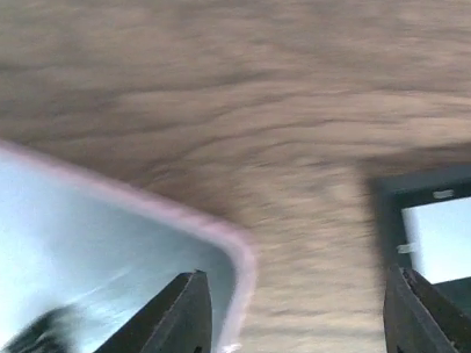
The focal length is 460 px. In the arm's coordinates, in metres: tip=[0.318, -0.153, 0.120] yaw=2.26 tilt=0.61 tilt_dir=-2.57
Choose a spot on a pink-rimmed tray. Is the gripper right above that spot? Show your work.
Pink-rimmed tray: pixel (224, 256)
Going straight down, the gripper lands at: (278, 251)
Error right in the image ~ -0.023 m
Error up in the image ~ -0.002 m
Image right, in the arm's axes = (cos(yaw), sin(yaw)) = (cos(2.26), sin(2.26)) = (-0.636, 0.772)
Image up, in the arm's axes = (-sin(yaw), cos(yaw)) = (-0.772, -0.636)
Move = error right * image right + error up * image up = -0.023 * (-0.636, 0.772) + (-0.002) * (-0.772, -0.636) = (0.016, -0.016) m
Target = tip + move = (0.318, -0.153) + (0.016, -0.016) = (0.334, -0.169) m
Length of the move = sqrt(0.016**2 + (-0.016)**2) = 0.023 m
Lined up (within 0.02 m)? 0.023 >= 0.02, so no
